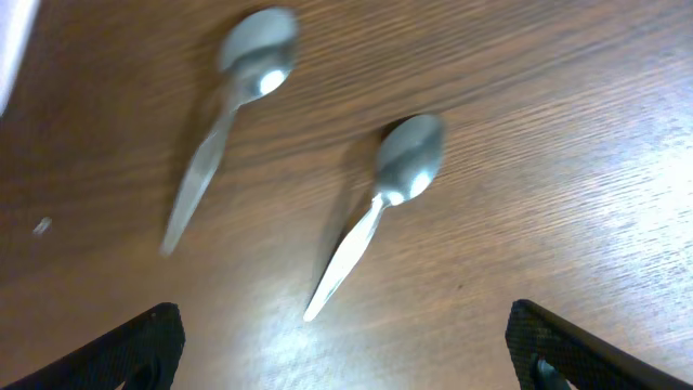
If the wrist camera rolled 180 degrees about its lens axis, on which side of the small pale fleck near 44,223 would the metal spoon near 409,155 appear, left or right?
left
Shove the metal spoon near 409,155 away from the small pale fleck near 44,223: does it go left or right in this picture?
right
